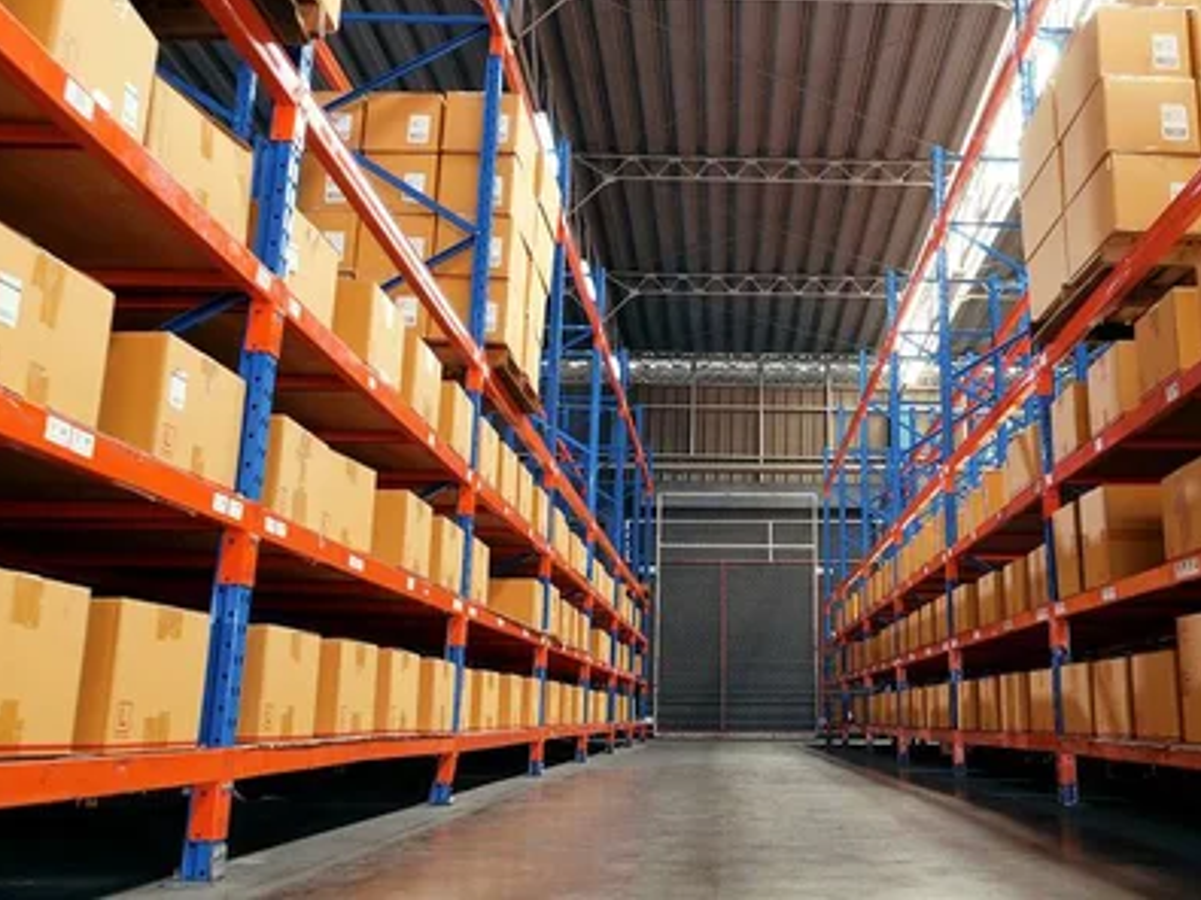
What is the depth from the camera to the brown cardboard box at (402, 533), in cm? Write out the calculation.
Edges: (404, 489), (405, 570)
True size across the view ≈ 36.4 cm
Apparent size = √((405 − 404)² + (570 − 489)²) = 81 px
Focal length ≈ 1130 px
Distance from the camera = focal length × true size ÷ apparent size = 1130 × 36.4 ÷ 81 = 507.8 cm
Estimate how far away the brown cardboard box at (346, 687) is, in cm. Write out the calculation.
Edges: (349, 639), (345, 735)
True size across the view ≈ 38.1 cm
Apparent size = √((349 − 345)² + (735 − 639)²) = 96 px
Distance from the camera = focal length × true size ÷ apparent size = 1130 × 38.1 ÷ 96 = 448.5 cm
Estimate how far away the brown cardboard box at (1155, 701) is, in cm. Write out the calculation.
Edges: (1152, 651), (1158, 740)
True size across the view ≈ 39.3 cm
Apparent size = √((1158 − 1152)² + (740 − 651)²) = 89 px
Distance from the camera = focal length × true size ÷ apparent size = 1130 × 39.3 ÷ 89 = 499.0 cm
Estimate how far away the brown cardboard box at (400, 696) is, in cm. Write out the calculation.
Edges: (400, 649), (395, 733)
True size across the view ≈ 39.2 cm
Apparent size = √((400 − 395)² + (733 − 649)²) = 84 px
Distance from the camera = focal length × true size ÷ apparent size = 1130 × 39.2 ÷ 84 = 527.3 cm
